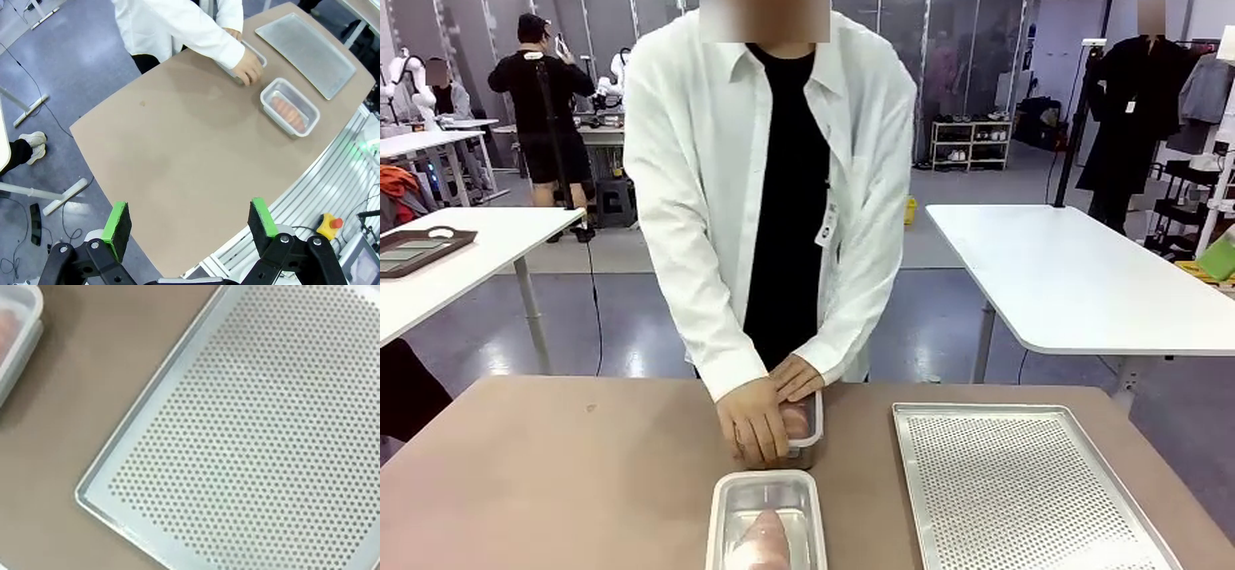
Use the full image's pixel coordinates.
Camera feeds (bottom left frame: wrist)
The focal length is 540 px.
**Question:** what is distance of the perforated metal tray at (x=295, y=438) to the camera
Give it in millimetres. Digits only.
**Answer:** 565

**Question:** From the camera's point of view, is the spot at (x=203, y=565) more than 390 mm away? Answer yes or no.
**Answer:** Yes

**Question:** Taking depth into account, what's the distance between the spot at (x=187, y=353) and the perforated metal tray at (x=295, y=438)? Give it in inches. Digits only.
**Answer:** 5.9

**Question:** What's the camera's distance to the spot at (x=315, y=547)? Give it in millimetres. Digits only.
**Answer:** 538

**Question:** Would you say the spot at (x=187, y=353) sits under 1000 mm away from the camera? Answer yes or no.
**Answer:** Yes

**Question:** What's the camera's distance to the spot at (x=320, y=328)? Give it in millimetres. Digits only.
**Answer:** 590

